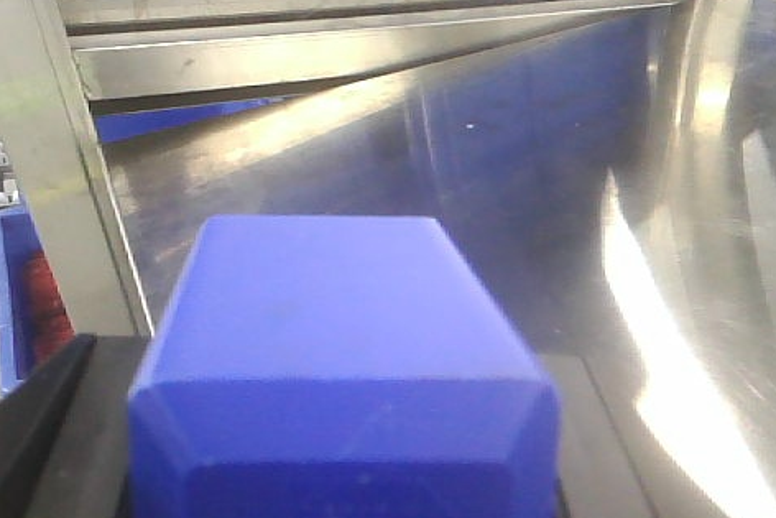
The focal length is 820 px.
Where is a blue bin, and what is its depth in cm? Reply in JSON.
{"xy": [344, 415], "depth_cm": 7.5}
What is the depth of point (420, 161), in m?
0.552
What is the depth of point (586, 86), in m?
0.626
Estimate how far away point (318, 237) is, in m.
0.127
